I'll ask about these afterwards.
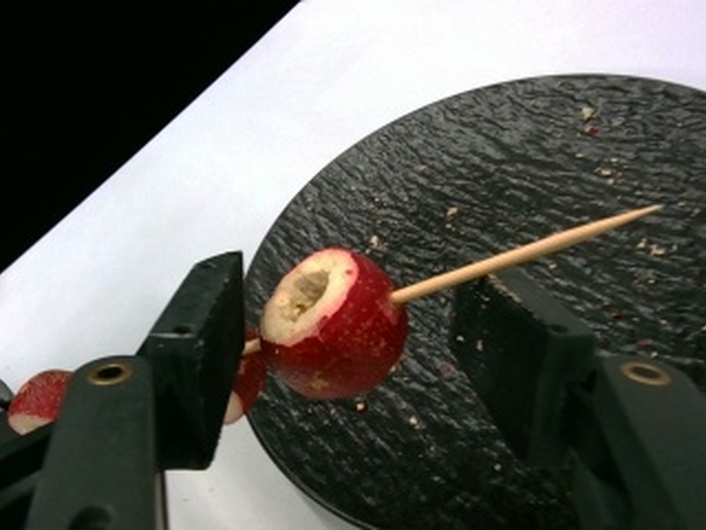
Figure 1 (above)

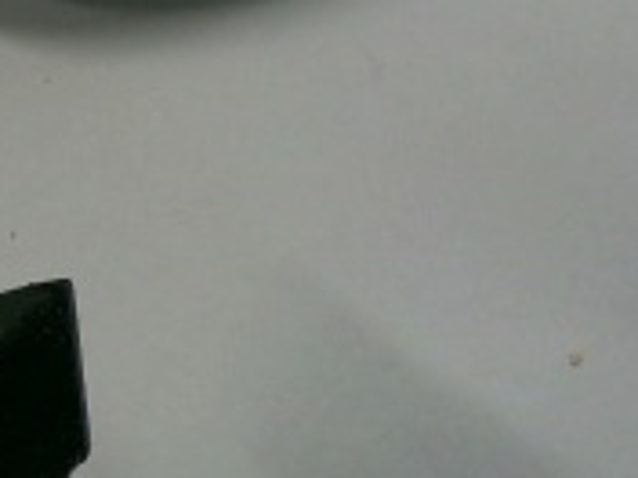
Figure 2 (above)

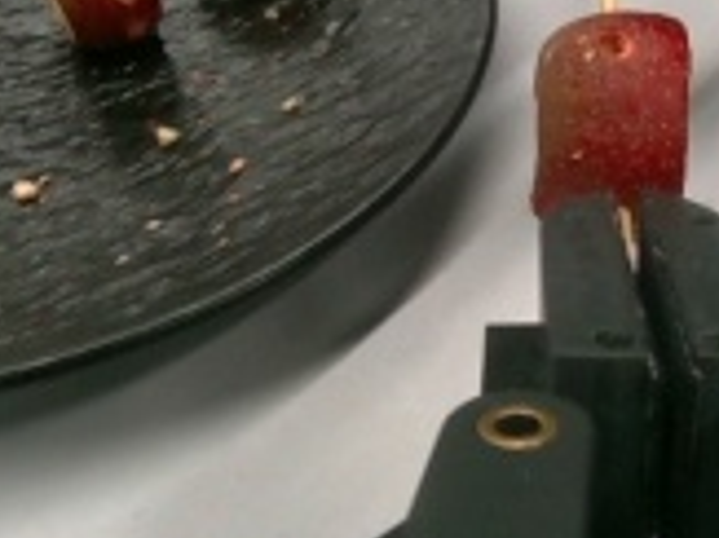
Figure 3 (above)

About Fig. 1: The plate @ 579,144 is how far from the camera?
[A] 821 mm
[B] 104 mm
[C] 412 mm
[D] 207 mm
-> D
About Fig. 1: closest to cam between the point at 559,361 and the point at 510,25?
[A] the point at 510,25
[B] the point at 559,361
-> B
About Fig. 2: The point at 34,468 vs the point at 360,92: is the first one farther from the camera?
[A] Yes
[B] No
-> B
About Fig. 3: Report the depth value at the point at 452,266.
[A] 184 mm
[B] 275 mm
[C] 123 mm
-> A
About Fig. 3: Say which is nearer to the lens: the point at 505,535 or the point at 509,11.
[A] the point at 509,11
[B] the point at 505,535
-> B
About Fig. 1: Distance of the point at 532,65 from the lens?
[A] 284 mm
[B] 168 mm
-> A
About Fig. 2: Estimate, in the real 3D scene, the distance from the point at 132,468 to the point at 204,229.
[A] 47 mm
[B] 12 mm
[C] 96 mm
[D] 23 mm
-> A
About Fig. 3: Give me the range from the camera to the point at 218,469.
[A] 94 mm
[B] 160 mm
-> B
